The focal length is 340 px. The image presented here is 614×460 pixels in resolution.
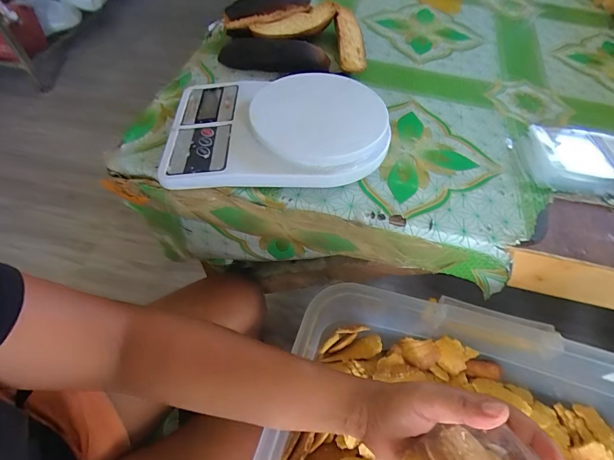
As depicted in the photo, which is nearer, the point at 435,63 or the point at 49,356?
the point at 49,356

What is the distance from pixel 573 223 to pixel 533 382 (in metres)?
0.235

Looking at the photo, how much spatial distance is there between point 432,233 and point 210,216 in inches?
8.72

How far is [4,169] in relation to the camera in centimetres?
126.0

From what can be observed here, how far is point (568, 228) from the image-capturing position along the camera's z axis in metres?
0.315

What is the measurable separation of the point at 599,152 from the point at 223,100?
0.402 meters

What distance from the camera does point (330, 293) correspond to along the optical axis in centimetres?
39.8

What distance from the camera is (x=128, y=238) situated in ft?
3.424

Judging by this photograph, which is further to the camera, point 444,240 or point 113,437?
point 113,437

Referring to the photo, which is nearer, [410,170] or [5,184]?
[410,170]

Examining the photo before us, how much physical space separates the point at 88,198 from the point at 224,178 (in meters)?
1.109

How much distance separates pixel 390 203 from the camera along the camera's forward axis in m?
0.329

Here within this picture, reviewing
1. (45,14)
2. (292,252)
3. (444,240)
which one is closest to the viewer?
(444,240)

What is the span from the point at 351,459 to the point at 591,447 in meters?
0.283

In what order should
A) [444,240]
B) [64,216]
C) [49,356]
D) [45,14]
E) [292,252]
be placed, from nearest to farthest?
[49,356] < [444,240] < [292,252] < [64,216] < [45,14]

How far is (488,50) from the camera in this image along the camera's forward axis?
20.84 inches

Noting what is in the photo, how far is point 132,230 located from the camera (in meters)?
1.058

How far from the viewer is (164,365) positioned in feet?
0.997

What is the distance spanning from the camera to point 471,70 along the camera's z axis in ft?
1.621

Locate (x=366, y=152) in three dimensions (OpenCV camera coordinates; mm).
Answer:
(56, -73, 321)

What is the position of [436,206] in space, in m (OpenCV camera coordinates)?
(0.123, -0.022, 0.325)

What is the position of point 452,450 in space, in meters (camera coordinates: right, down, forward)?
(0.104, 0.158, 0.245)

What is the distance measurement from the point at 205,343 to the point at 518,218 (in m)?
0.309
